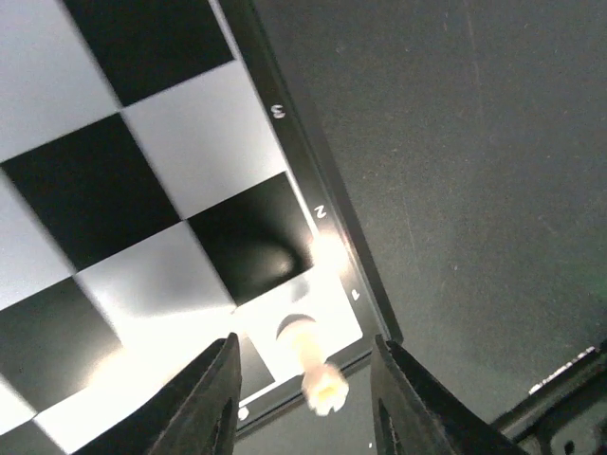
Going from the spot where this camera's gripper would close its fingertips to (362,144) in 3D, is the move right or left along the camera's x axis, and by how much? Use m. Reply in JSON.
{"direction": "right", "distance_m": 0.019}

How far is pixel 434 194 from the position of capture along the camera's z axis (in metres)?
0.141

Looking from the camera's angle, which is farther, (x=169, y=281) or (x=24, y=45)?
(x=169, y=281)

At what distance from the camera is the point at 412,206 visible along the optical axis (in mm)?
139

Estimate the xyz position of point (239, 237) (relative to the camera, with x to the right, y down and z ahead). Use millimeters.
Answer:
(-19, 2, 108)

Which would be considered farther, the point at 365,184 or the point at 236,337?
the point at 365,184

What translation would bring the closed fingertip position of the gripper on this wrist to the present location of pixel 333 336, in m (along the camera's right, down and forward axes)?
(0.009, 0.003, 0.031)

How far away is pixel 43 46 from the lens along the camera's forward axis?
0.271ft

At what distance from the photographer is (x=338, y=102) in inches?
4.75

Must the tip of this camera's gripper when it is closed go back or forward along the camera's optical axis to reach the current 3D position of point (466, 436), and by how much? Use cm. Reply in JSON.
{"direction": "back", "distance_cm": 4.4}

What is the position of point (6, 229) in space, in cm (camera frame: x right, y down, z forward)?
(-7.3, 0.0, 9.0)

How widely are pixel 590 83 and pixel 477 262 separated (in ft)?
0.274

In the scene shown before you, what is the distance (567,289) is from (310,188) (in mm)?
147

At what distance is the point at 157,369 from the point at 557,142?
0.562ft

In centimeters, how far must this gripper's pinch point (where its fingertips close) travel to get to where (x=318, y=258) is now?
3.2

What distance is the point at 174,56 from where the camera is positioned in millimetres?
91

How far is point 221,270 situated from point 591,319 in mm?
191

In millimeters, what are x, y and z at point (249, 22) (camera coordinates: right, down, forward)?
(-14, -53, 93)

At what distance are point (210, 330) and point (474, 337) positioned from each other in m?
0.120

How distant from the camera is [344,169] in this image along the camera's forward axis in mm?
128

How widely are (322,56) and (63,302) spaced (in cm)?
10.3

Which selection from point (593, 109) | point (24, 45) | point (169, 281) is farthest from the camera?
point (593, 109)

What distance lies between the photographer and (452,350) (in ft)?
0.542

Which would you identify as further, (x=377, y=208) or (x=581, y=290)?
(x=581, y=290)

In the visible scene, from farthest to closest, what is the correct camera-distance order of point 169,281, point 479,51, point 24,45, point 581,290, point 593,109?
1. point 581,290
2. point 593,109
3. point 479,51
4. point 169,281
5. point 24,45

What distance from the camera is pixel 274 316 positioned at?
4.63 inches

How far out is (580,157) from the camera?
15.6cm
